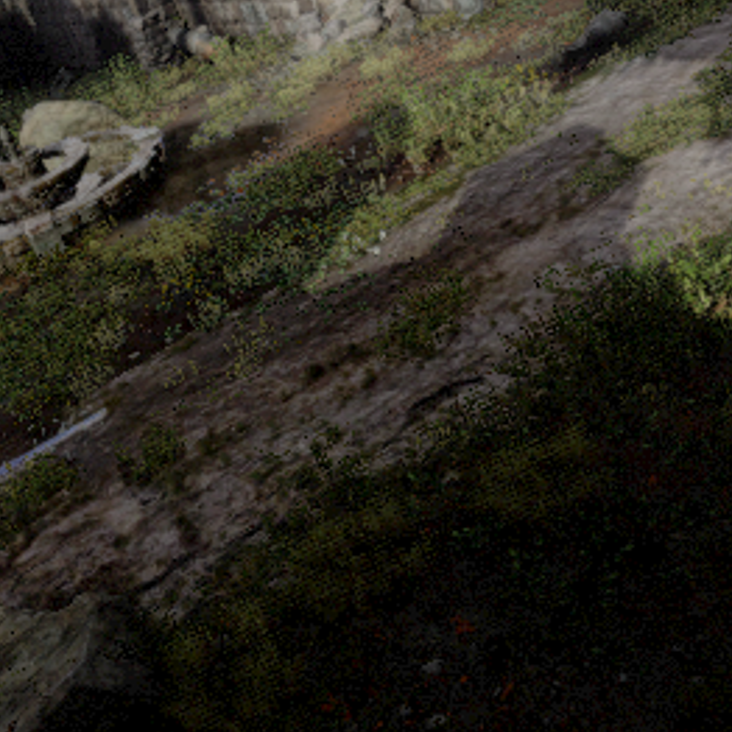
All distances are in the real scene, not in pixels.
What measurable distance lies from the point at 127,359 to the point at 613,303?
4.98 m

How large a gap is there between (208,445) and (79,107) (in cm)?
1162

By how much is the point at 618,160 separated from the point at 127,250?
19.6 feet

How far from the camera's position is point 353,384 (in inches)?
303

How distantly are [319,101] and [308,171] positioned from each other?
291cm

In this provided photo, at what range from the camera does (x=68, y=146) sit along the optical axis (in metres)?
14.4

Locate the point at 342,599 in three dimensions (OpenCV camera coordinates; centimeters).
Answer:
(-16, 148, 545)

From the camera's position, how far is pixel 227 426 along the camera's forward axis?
773 cm

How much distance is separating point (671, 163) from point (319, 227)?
145 inches

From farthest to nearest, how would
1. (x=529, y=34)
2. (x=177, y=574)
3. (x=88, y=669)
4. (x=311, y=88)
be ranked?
(x=311, y=88)
(x=529, y=34)
(x=177, y=574)
(x=88, y=669)

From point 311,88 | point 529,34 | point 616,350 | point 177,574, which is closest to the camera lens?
point 177,574

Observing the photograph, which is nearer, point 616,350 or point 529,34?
point 616,350

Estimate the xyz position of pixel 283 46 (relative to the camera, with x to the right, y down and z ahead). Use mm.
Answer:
(-1692, -6004, 18584)

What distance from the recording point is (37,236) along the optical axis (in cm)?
1233

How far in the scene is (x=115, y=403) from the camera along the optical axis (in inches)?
337

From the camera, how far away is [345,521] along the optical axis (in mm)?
6034

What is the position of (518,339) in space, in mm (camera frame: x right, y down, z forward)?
(1216, -155, 7565)

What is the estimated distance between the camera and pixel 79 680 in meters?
5.25

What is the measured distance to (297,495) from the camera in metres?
6.62

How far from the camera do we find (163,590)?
6.14 m

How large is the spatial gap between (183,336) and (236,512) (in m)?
3.27

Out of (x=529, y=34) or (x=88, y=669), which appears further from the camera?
(x=529, y=34)
